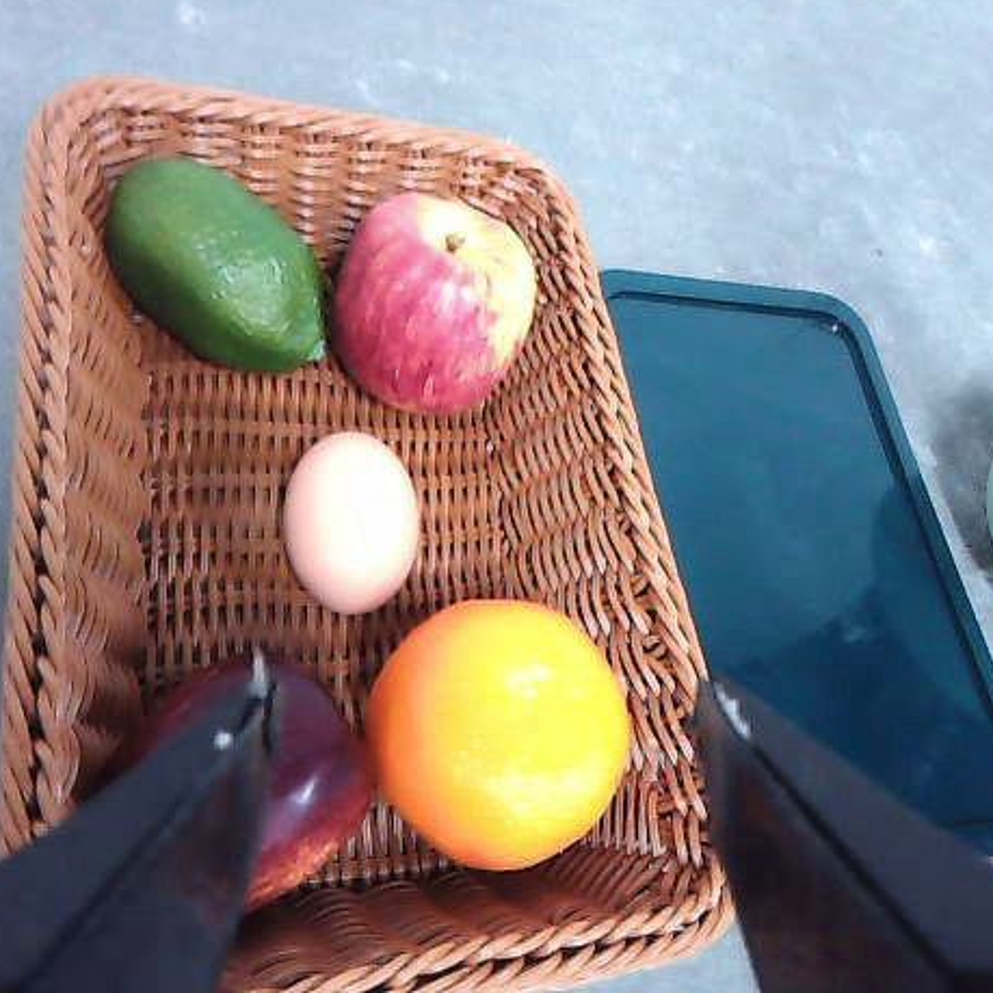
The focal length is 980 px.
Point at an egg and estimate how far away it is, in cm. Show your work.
Position in the image: (351, 515)
Opposite edges: (350, 433), (350, 613)
Size in pixels = 613 - 433 = 180 px
Real size ≈ 5.9 cm
Distance from the camera = focal length · real size / size in pixels = 980 · 5.9 / 180 = 32.1 cm
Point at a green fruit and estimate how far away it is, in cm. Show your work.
Position in the image: (206, 258)
Opposite edges: (170, 330), (269, 207)
Size in pixels = √((269 - 170)² + (330 - 207)²) = 158 px
Real size ≈ 5.4 cm
Distance from the camera = focal length · real size / size in pixels = 980 · 5.4 / 158 = 33.5 cm
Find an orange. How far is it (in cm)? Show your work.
Position in the image: (496, 706)
Opposite edges: (406, 638), (591, 823)
Size in pixels = √((591 - 406)² + (823 - 638)²) = 262 px
Real size ≈ 7.4 cm
Distance from the camera = focal length · real size / size in pixels = 980 · 7.4 / 262 = 27.7 cm
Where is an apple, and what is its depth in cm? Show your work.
Position in the image: (438, 277)
Opposite edges: (383, 399), (477, 210)
Size in pixels = √((477 - 383)² + (399 - 210)²) = 211 px
Real size ≈ 7.6 cm
Distance from the camera = focal length · real size / size in pixels = 980 · 7.6 / 211 = 35.3 cm
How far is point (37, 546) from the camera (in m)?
0.256
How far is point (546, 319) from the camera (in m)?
0.380
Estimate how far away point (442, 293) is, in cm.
32.6
